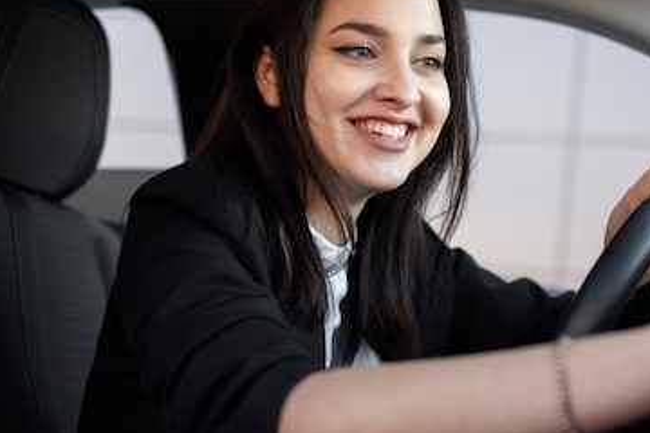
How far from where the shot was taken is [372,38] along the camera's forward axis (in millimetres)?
1221

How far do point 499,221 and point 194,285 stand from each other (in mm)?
2562

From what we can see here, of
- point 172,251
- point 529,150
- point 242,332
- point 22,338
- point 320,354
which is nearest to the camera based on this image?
point 242,332

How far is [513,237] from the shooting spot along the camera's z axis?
11.0ft

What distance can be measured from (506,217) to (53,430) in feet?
7.22

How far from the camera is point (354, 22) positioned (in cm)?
121

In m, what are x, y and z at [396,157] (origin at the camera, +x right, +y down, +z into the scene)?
(0.08, -0.06, 1.20)

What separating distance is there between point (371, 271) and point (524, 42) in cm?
86

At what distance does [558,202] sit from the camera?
338 cm

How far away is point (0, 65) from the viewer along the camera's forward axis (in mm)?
1469

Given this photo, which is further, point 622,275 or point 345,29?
point 345,29

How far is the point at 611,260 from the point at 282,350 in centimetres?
33

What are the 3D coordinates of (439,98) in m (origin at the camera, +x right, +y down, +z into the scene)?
(0.13, -0.14, 1.25)

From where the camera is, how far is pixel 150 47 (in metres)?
2.76

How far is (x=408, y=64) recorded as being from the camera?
4.07 ft

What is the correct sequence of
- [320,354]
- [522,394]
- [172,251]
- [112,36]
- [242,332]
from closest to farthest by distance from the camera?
[522,394] → [242,332] → [172,251] → [320,354] → [112,36]

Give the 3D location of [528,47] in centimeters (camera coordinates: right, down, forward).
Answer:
(40, -34, 215)

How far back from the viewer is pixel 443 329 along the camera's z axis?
1435mm

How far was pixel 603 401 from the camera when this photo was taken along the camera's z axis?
0.62 m

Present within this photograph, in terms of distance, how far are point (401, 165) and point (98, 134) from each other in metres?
0.62

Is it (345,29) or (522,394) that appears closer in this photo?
(522,394)

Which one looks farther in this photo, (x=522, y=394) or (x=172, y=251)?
(x=172, y=251)

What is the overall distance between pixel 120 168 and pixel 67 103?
2.80 feet
